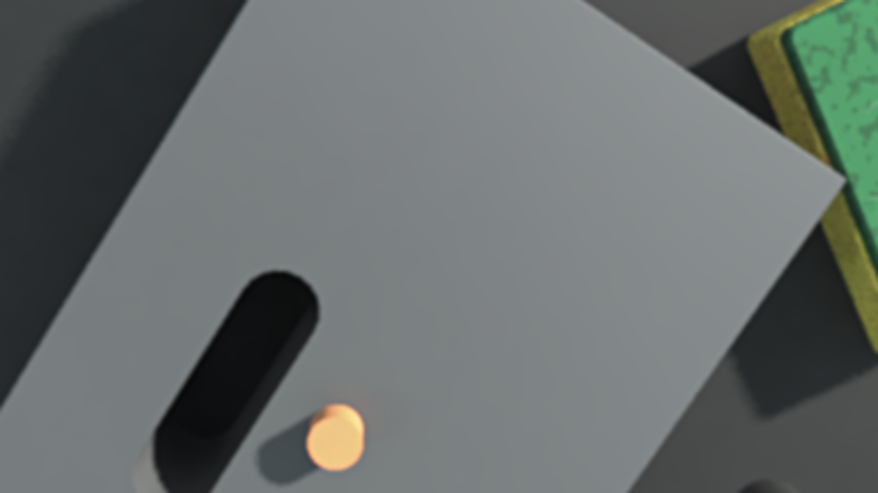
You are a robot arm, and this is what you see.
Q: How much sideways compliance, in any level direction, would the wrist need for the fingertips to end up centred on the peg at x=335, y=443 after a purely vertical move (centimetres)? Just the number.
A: 2.5
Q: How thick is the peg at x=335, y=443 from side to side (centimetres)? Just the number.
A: 1.3
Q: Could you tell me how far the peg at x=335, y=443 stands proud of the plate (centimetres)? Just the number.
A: 0.8
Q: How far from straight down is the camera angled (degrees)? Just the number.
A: 11
